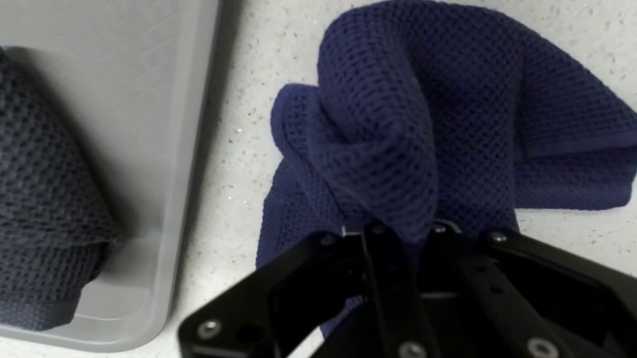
- Need depth of the navy waffle-weave cloth @ (378, 109) from the camera. I need it in centimeters.
= 11.9
- what depth is the surface at (329, 50) at
I need it in centimeters.
= 13.2
- depth check: the surface at (234, 337) beyond the surface at (160, 225)?
= no
- Estimate the distance between the camera and the surface at (71, 246). I need it in centimeters.
= 18.6
- How far away does the surface at (277, 159) sit from the point where this was shot (centimeters)?
= 22.2
- Estimate, in the real 3D scene, the distance from the surface at (234, 337) to the surface at (277, 159). I need it in centimeters.
= 14.8
- Let me know the depth of the surface at (268, 125). I need it in centimeters.
= 21.1
